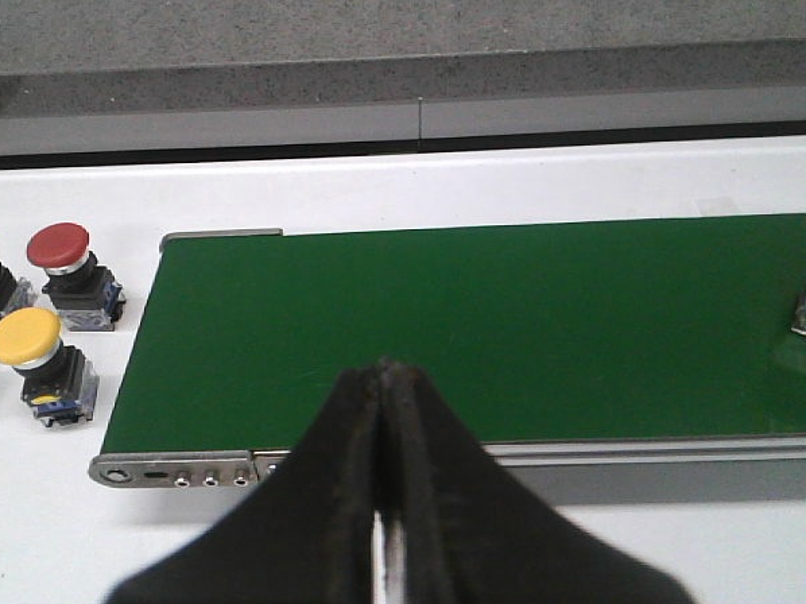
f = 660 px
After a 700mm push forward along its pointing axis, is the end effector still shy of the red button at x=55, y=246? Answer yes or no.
No
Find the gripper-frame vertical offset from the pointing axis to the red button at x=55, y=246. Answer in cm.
You'd move 6.5cm down.
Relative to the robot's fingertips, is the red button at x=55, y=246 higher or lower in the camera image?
In the camera image, the red button at x=55, y=246 appears higher than the robot's fingertips.
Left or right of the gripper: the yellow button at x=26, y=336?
Pretty sure it's left.
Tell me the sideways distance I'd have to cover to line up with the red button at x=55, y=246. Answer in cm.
Approximately 19.5cm to the left.
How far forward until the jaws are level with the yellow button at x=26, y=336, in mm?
236mm ahead.
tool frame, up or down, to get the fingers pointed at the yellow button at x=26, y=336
It's down.
